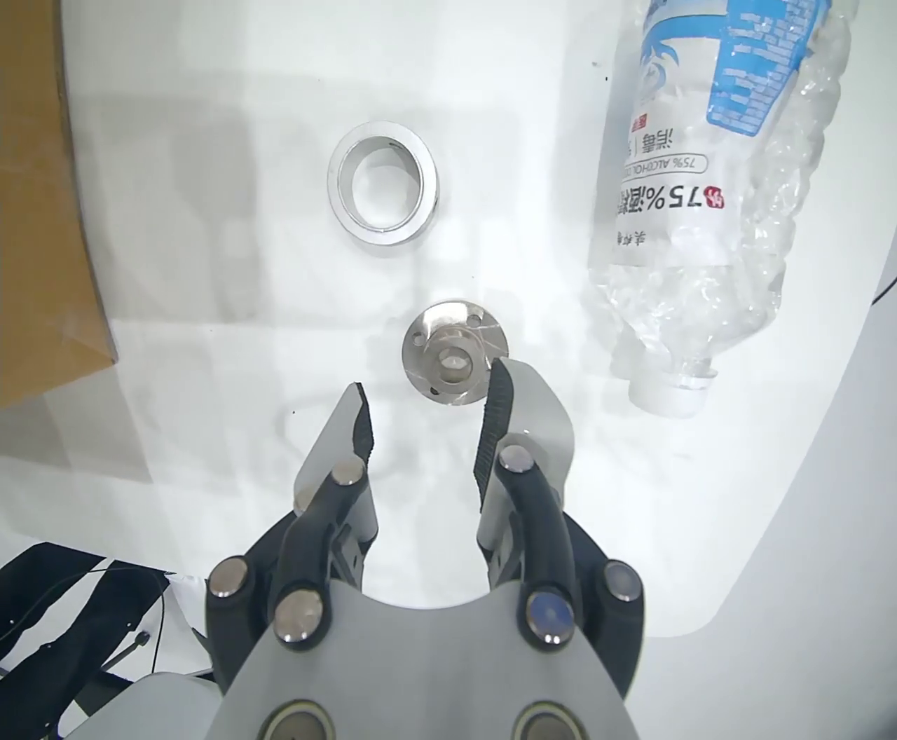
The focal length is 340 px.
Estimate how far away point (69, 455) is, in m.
0.244
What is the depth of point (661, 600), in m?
0.232
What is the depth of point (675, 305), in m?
0.116
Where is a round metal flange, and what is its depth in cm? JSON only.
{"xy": [450, 347], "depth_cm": 17.2}
